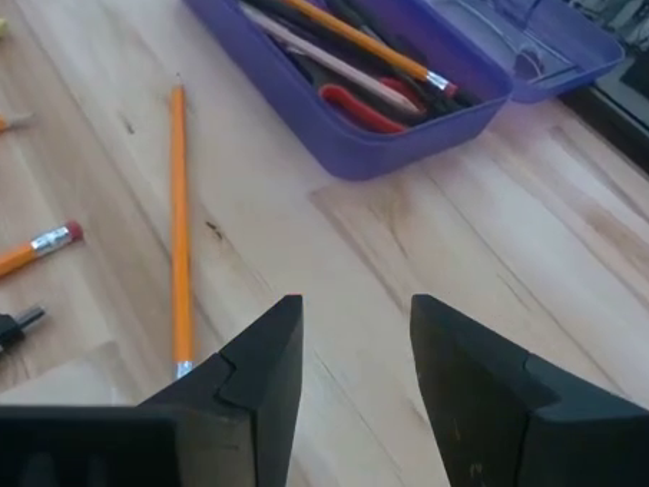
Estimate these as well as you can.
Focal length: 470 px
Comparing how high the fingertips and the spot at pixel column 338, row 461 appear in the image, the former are higher.
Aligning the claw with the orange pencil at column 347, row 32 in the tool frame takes 1 centimeter right and 7 centimeters up.
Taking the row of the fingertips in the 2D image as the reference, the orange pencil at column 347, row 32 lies above it.
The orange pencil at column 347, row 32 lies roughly 25 centimeters from the fingertips.
